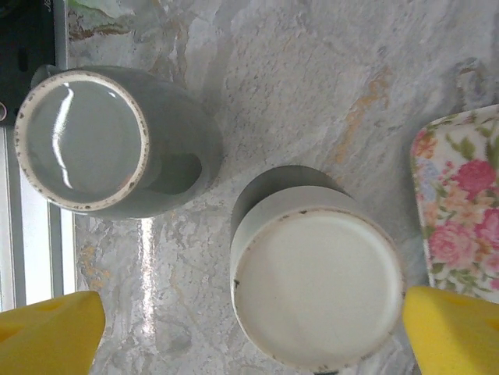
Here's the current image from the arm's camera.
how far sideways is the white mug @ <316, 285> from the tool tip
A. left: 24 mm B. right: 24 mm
B.
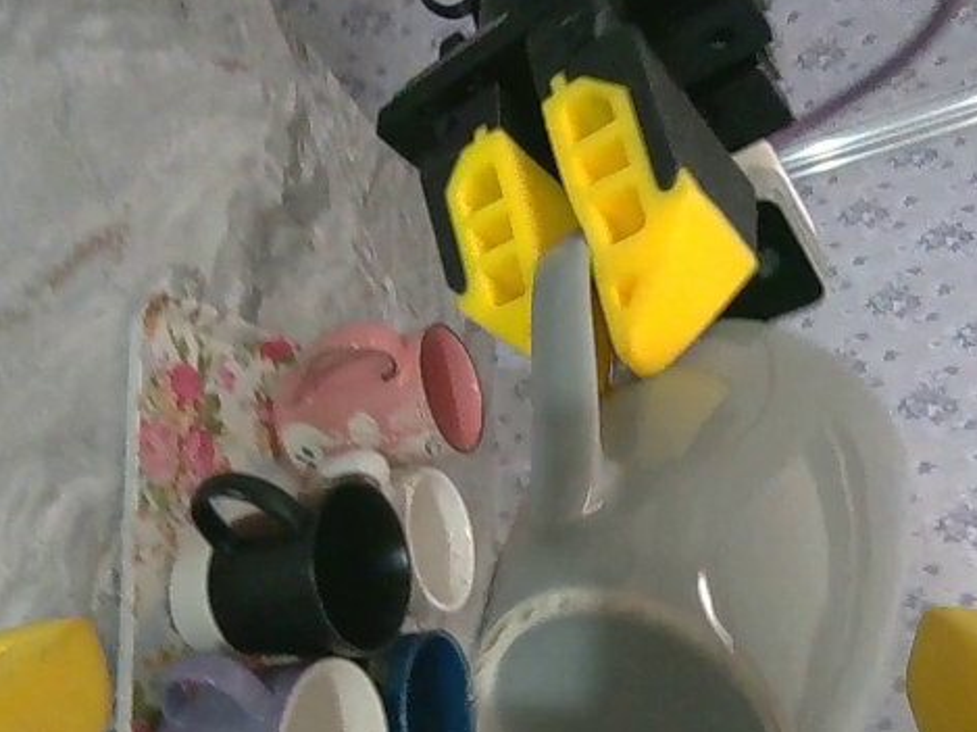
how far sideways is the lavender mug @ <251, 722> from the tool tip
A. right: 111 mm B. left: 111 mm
B.
